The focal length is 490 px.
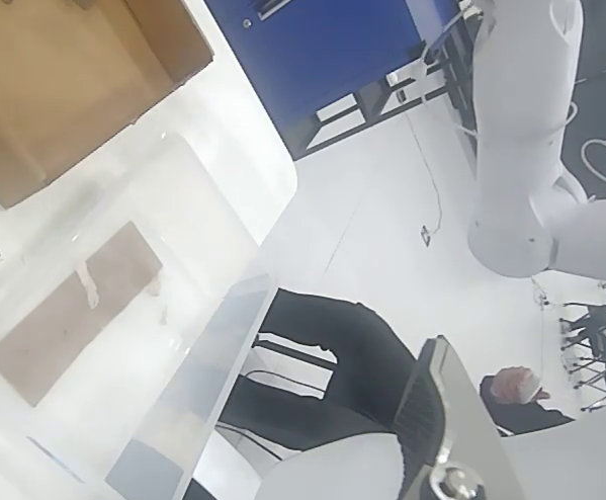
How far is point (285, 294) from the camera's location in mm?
1433

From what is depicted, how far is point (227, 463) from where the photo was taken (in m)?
0.949

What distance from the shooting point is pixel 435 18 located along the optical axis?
144.1 cm

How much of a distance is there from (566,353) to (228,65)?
6641 millimetres

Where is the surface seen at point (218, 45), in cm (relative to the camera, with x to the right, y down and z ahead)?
(-12.5, -30.0, 74.6)

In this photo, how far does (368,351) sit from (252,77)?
82.4cm

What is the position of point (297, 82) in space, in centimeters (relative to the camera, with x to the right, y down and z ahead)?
(-1.9, -44.8, 140.9)

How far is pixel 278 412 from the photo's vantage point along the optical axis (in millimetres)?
1187

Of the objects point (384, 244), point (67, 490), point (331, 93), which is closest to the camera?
point (67, 490)

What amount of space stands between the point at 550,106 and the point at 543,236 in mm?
154

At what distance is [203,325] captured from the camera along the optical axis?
0.555m

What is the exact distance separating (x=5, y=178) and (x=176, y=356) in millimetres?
249

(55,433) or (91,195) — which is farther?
(91,195)

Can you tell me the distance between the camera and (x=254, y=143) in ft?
2.477

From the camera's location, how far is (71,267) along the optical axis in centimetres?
42.4

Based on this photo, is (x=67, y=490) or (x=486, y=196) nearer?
(x=67, y=490)

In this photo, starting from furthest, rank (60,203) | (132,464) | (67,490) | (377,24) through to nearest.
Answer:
(377,24), (60,203), (132,464), (67,490)

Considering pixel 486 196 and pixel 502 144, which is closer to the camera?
pixel 502 144

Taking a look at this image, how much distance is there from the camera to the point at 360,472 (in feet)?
1.520

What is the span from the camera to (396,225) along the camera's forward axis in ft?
10.446

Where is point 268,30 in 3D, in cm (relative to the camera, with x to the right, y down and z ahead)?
(-9.4, -57.0, 136.2)

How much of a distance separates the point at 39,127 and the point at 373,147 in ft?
9.542

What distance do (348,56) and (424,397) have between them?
1.319 meters
